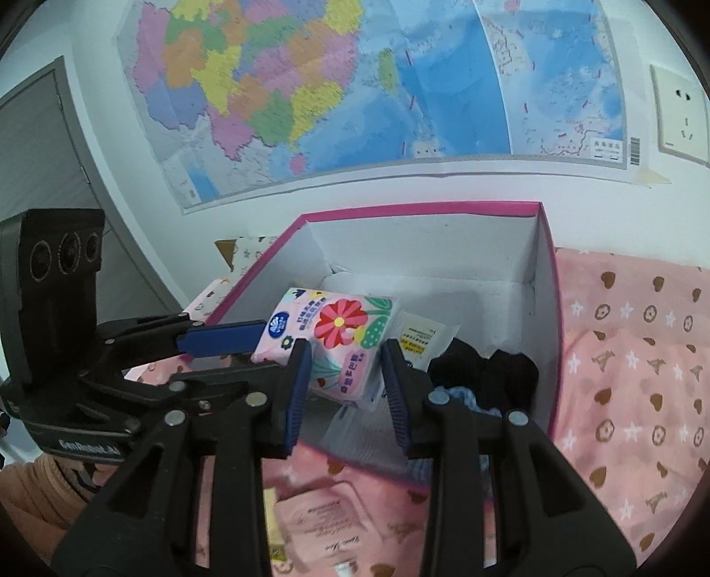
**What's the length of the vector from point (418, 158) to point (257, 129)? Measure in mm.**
240 mm

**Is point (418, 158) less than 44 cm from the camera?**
yes

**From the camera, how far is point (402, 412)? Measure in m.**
0.078 m

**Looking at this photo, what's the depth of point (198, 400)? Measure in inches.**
3.5 in

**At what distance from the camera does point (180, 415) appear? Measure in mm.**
65 mm

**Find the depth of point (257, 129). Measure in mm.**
347 mm

